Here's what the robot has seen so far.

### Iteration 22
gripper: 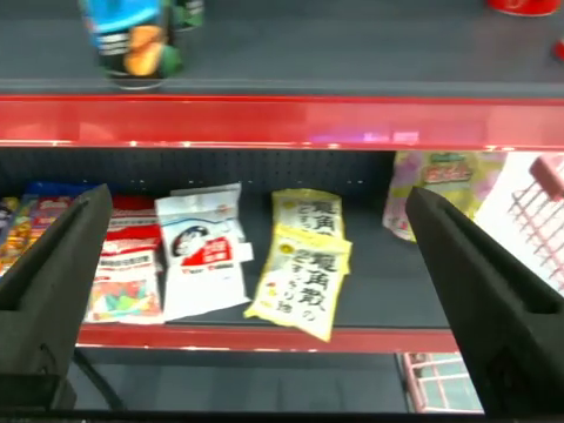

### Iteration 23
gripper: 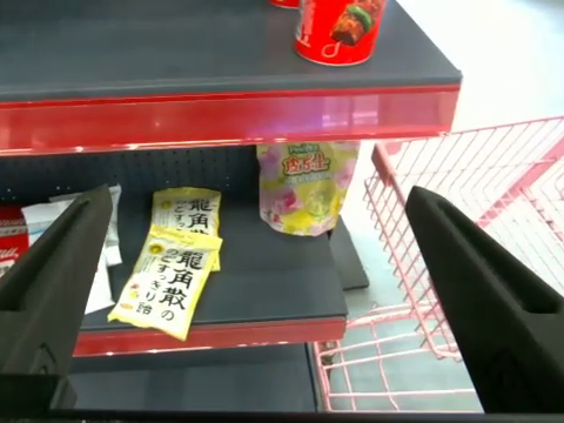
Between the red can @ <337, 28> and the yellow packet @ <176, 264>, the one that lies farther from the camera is the yellow packet.
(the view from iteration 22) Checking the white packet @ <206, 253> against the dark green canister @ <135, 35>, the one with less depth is the dark green canister.
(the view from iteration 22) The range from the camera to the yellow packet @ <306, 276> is 25.0 inches.
